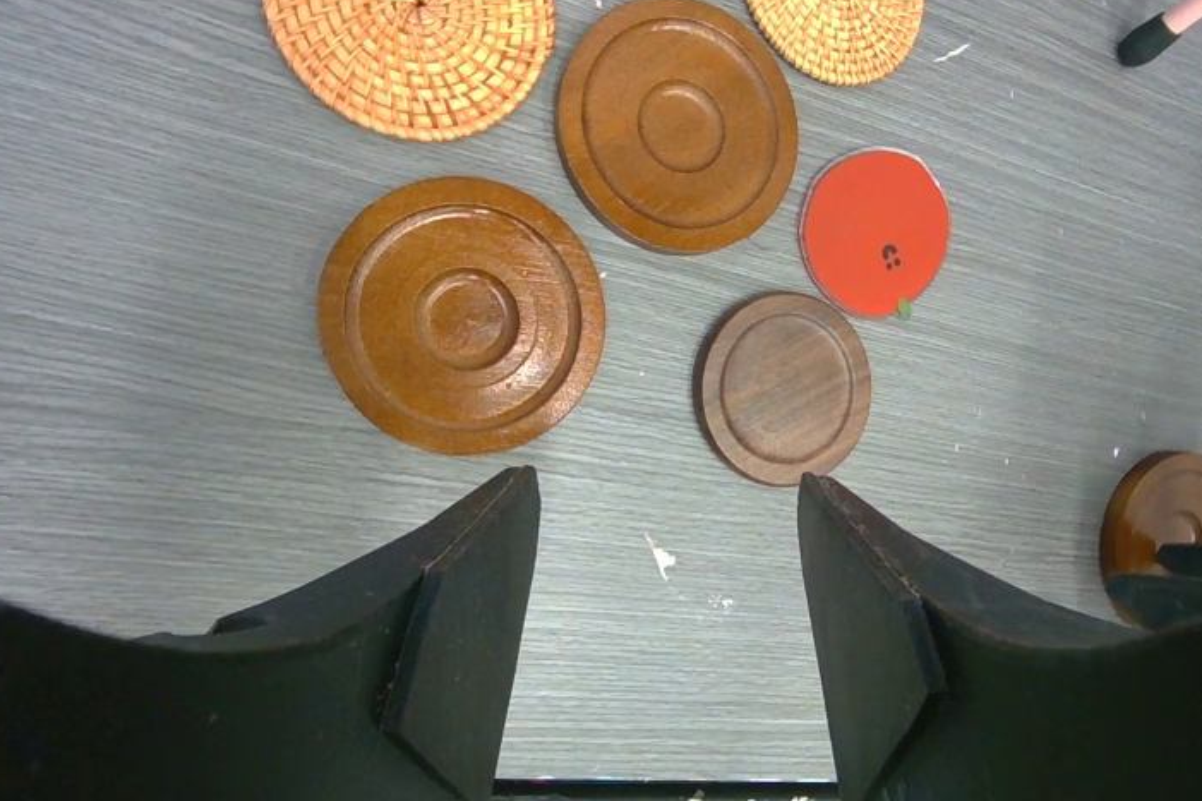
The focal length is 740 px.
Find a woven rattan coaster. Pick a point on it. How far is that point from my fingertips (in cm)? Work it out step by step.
Where the fingertips would meet: pixel (662, 482), depth ≈ 14.9 cm
Woven rattan coaster: pixel (419, 54), depth ≈ 28.6 cm
Forward = object depth - fingertip depth = 28.6 - 14.9 = 13.7 cm
Right of the fingertips ≈ -9.8 cm
Down from the fingertips ≈ -14.9 cm
Total distance = sqrt(forward^2 + right^2 + down^2) = sqrt(13.7^2 + (-9.8)^2 + (-14.9)^2) = 22.5 cm
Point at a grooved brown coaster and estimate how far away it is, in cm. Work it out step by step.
Location: (782, 371)
Opposite edges: (785, 294), (785, 484)
Size in the image = 484 - 294 = 190 px
Actual size ≈ 8.8 cm
Depth = focal length * actual size / size in the image = 740 * 8.8 / 190 = 34.3 cm
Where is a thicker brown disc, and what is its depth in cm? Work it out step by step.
Location: (1177, 505)
Opposite edges: (1144, 459), (1175, 543)
Size in the image = sqrt((1175 - 1144)^2 + (543 - 459)^2) = 90 px
Actual size ≈ 5.4 cm
Depth = focal length * actual size / size in the image = 740 * 5.4 / 90 = 44.4 cm
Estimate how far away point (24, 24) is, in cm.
24.7
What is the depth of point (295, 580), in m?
0.280
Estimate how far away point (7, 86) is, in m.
0.246
